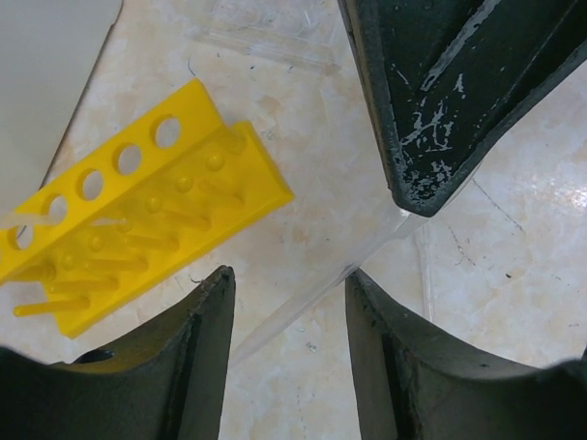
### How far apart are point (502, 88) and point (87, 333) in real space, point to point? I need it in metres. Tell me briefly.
Point (502, 88) and point (87, 333) sit about 0.379 metres from each other.

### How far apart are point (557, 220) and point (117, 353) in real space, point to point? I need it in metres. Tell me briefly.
Point (557, 220) and point (117, 353) sit about 0.301 metres from each other.

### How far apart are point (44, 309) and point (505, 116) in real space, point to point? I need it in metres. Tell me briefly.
Point (44, 309) and point (505, 116) sit about 0.329 metres from each other.

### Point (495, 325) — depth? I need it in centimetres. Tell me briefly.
Seen from the camera, point (495, 325) lies at a depth of 28.8 centimetres.

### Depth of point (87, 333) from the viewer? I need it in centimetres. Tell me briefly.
In this image, the depth of point (87, 333) is roughly 36.6 centimetres.

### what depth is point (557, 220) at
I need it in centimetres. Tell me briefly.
The distance between the lens and point (557, 220) is 28.6 centimetres.

